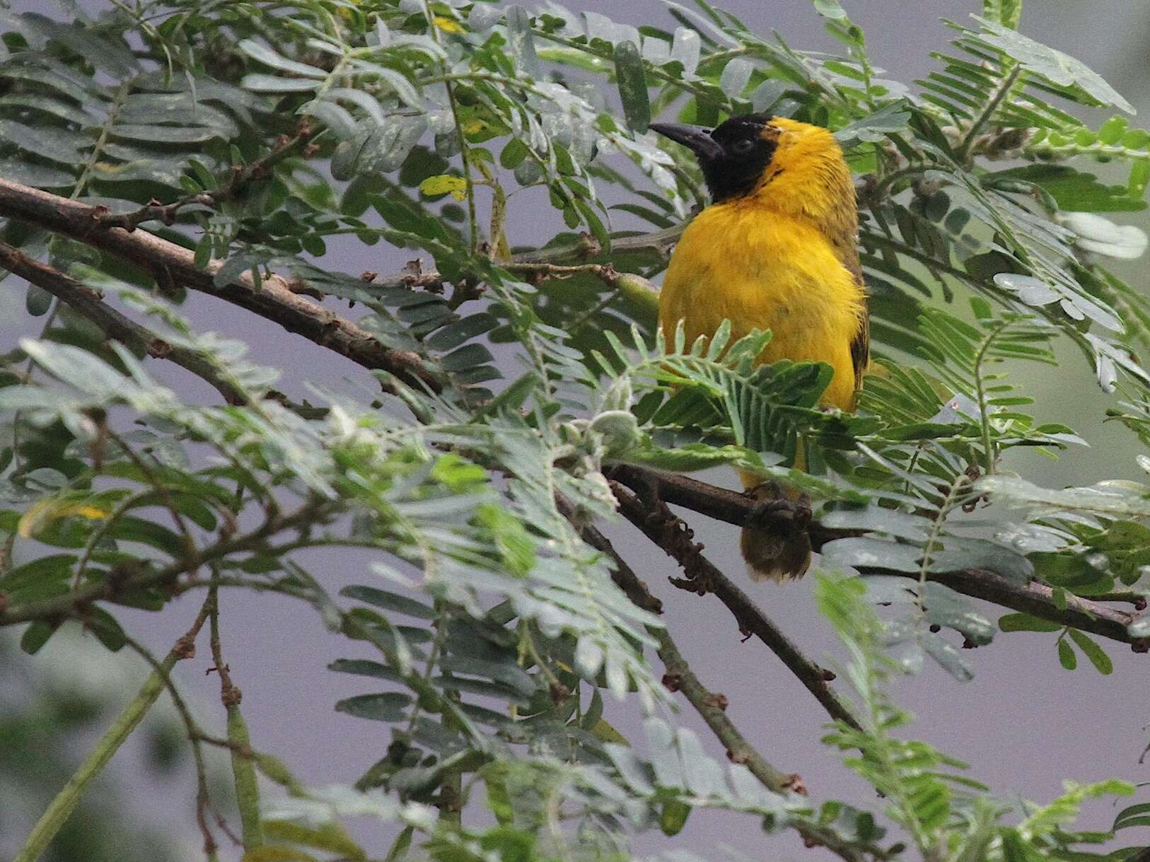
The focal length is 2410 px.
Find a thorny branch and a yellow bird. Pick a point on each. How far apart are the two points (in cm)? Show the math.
Thorny branch: at (726, 592), depth ≈ 50.7 cm
Yellow bird: at (774, 271), depth ≈ 67.6 cm
Difference across the image ≈ 7.0 cm
Depth difference = 67.6 - 50.7 = 16.9 cm
Straight-line distance = √(difference across the image² + depth difference²) = √(7.0² + 16.9²) = 18.3 cm
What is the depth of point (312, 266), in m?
0.51
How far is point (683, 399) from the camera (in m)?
0.50
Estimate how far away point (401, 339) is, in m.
0.51
